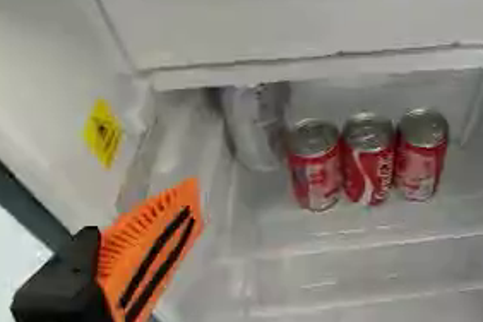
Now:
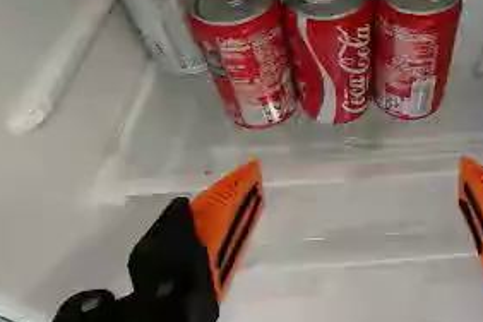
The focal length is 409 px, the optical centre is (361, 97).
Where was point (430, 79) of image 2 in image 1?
[431, 179]
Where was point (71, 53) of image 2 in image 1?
[210, 174]
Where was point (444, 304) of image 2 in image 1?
out of view
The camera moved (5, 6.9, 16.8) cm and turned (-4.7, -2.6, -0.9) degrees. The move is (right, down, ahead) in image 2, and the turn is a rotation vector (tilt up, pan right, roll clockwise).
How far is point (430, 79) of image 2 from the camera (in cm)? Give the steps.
In image 1: (431, 179)
Lens distortion: small
Corrected for the turn = (431, 179) rotated by (4.7, 2.6, 0.9) degrees = (448, 146)
Parallax in y = 146 − 79 = 67 px
Pixels from centre = 146 − 97 = 49 px
Depth = (focal length × move down − pixels from centre × move ahead) ÷ parallax = (409 × 6.9 − 49 × 16.8) ÷ 67 = (2822.1 − 823.2) ÷ 67 = 1998.9 ÷ 67 = 29.8 cm
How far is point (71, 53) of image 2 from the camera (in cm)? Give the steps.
In image 1: (210, 174)
Lens distortion: small
Corrected for the turn = (210, 174) rotated by (4.7, 2.6, 0.9) degrees = (231, 137)
Parallax in x = 231 − 71 = 160 px
Pixels from centre = 231 − 361 = -130 px
Depth = (focal length × move right − pixels from centre × move ahead) ÷ parallax = (409 × 5 − (-130) × 16.8) ÷ 160 = (2045 − (-2184)) ÷ 160 = 4229 ÷ 160 = 26.4 cm
